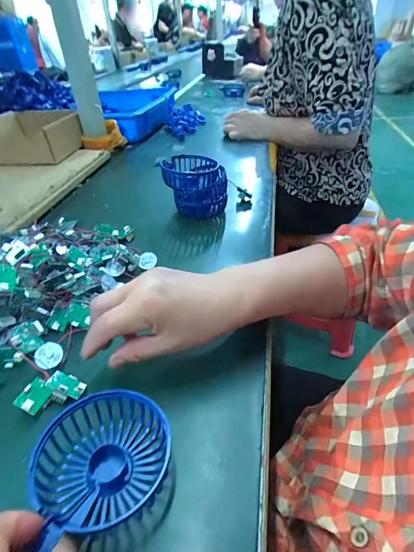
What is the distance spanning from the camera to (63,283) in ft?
1.136

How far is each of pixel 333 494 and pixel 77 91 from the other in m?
0.800

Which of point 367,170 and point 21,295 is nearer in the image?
point 21,295

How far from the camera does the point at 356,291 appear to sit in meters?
0.330

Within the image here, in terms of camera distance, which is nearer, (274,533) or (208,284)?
(208,284)

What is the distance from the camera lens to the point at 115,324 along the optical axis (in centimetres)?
24.3

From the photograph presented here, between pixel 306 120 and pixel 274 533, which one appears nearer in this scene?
pixel 274 533

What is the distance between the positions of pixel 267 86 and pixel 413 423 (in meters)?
0.775

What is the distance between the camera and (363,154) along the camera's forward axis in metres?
0.787

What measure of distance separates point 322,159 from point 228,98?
1.861ft

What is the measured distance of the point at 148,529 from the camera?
20.6 centimetres

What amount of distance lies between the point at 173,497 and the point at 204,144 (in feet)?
2.593

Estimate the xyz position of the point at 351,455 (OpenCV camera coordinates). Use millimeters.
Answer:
(124, 154, 271)

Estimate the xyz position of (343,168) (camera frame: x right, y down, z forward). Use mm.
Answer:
(338, -266, 780)

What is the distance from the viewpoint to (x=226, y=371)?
0.304m

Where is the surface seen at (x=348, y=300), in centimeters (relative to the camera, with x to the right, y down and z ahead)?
(14.9, 2.5, 33.2)

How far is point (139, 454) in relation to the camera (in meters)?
0.237

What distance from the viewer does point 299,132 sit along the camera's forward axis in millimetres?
690

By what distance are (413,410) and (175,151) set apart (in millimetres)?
684

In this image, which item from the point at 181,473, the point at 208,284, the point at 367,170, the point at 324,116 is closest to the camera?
the point at 181,473

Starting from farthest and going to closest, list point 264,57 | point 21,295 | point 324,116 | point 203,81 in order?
point 264,57, point 203,81, point 324,116, point 21,295

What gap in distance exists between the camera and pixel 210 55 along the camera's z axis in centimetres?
145.5

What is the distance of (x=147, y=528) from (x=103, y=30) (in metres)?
2.401
